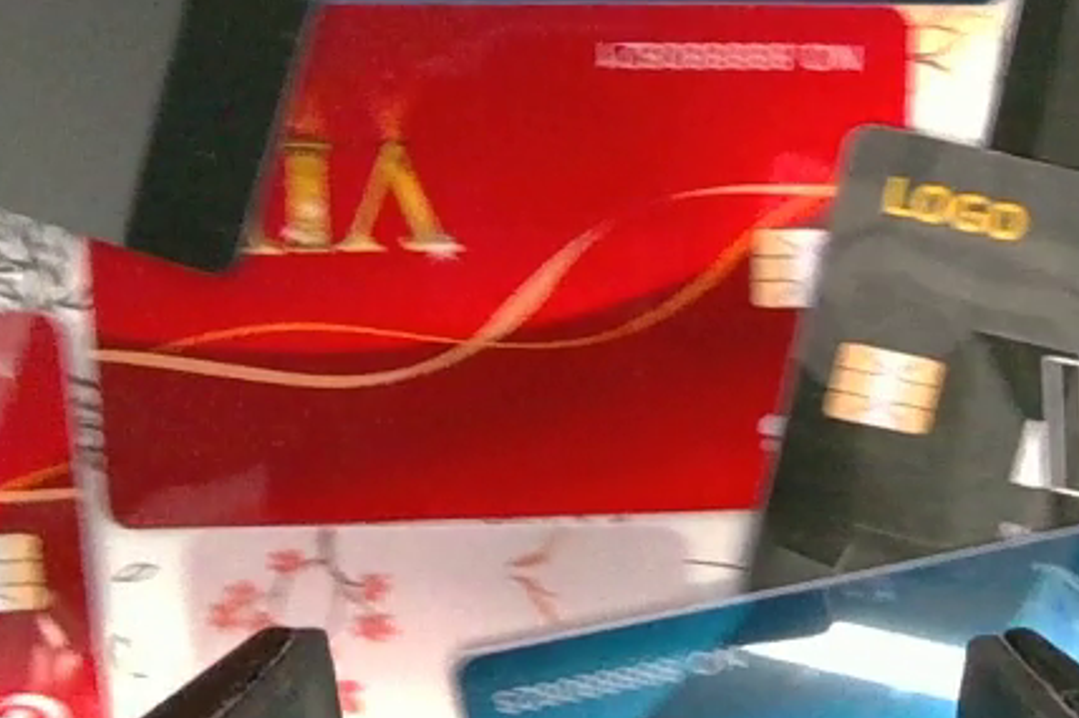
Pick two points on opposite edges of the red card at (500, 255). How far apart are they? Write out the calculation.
Actual size ~ 5.3 cm
Edge pixels: (500, 8), (500, 517)
Apparent size = 517 - 8 = 509 px
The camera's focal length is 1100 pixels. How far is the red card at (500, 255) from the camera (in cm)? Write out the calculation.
Depth = focal length * actual size / apparent size = 1100 * 5.3 / 509 = 11.5 cm
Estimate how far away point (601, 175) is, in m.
0.113
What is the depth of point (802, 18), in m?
0.113
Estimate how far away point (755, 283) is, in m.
0.116
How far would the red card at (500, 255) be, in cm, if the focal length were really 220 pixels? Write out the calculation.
Depth = focal length * actual size / apparent size = 220 * 5.3 / 509 = 2.3 cm
